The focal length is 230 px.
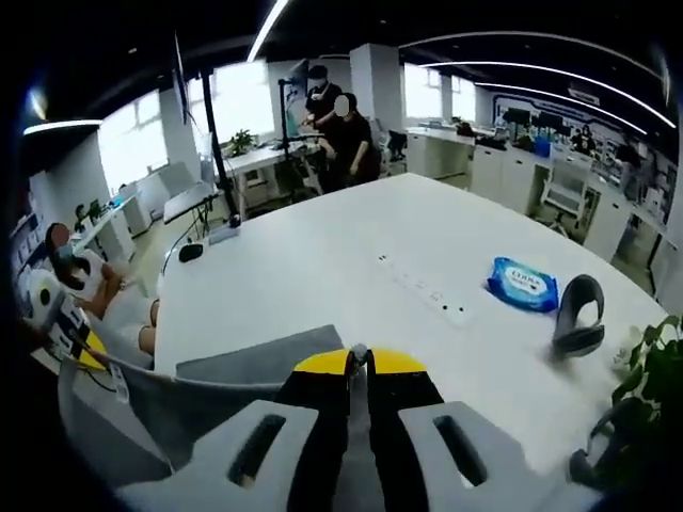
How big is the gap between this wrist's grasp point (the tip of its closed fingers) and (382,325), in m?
0.264

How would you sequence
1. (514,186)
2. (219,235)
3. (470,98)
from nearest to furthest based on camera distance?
(219,235) < (514,186) < (470,98)

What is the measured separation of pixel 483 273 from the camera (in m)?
0.458

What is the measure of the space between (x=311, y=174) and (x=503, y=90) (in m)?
6.672

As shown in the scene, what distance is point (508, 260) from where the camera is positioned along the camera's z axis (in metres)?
0.443

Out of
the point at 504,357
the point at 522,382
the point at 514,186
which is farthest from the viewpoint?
the point at 514,186

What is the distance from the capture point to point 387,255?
545 mm

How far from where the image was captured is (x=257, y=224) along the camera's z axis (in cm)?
74.8

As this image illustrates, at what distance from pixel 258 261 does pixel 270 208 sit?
2.528m

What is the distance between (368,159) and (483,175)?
142.0 centimetres

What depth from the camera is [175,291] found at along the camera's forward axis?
472 mm

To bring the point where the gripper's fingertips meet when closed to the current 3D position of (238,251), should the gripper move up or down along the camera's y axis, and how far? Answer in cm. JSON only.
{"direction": "up", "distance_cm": 4.8}

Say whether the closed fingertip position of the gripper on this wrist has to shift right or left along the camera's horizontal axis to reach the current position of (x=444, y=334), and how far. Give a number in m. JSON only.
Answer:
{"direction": "right", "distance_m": 0.144}

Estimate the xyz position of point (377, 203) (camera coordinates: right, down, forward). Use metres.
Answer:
(0.085, -0.167, 0.815)

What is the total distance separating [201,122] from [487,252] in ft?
16.223

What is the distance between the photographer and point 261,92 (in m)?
3.492

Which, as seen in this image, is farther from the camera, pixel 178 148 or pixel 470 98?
pixel 470 98

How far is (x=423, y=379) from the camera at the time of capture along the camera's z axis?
2.91 inches

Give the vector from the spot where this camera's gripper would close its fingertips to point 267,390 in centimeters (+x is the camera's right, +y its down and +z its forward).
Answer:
(-14.5, 16.5, 15.1)

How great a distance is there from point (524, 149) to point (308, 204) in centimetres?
322.7

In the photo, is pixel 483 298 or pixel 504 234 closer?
pixel 483 298

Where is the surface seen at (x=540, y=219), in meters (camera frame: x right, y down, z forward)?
(2.317, -0.367, 2.074)

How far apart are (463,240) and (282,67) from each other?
5116mm

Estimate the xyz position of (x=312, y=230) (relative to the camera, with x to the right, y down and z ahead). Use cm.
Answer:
(-12.7, -5.4, 67.5)

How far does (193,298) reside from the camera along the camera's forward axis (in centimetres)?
45.2

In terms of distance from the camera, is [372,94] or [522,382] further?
[372,94]

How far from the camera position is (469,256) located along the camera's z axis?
51.3 cm
